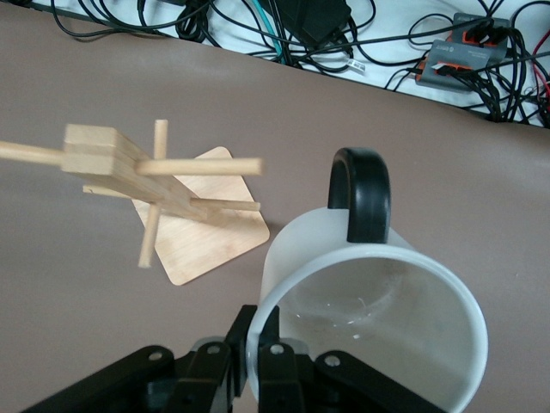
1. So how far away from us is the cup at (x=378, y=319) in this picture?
about 7.3 in
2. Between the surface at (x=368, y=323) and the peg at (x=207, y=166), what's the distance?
about 5.0 in
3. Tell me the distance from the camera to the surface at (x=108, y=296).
about 19.1 in
